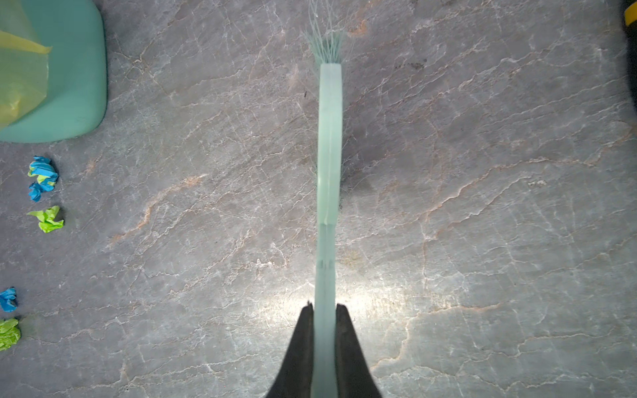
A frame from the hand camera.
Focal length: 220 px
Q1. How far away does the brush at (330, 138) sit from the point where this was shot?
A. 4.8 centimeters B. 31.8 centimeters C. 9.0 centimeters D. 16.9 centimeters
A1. C

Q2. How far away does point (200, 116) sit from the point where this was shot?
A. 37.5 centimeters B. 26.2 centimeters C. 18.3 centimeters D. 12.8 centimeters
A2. B

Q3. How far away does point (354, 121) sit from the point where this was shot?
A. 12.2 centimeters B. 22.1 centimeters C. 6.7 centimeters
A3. B

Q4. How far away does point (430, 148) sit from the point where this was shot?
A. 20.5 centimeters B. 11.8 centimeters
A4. A

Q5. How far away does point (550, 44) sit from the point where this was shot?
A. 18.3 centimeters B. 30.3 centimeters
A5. A

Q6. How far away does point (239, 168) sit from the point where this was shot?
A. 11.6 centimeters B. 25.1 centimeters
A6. B

